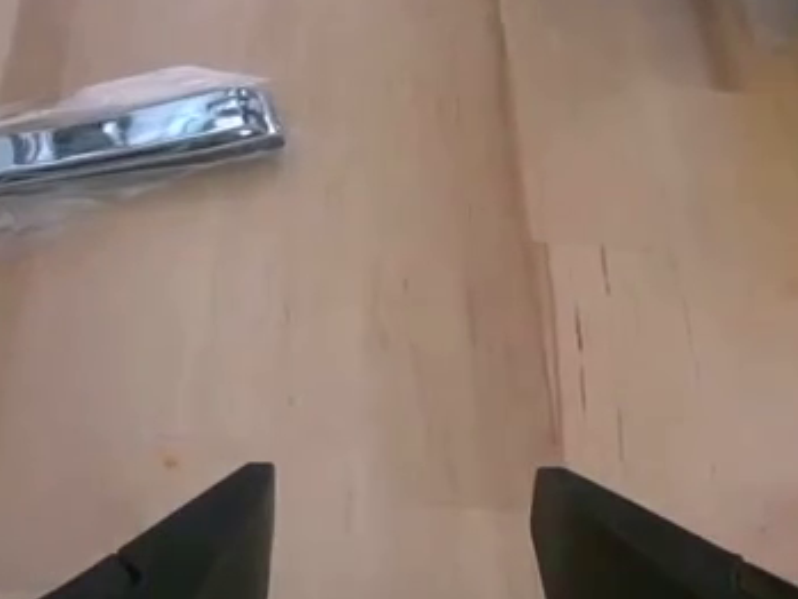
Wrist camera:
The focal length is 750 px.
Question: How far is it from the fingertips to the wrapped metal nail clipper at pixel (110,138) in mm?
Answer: 118

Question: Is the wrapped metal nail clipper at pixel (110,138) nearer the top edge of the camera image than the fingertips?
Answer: yes

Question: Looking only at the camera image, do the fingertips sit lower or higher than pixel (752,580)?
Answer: higher

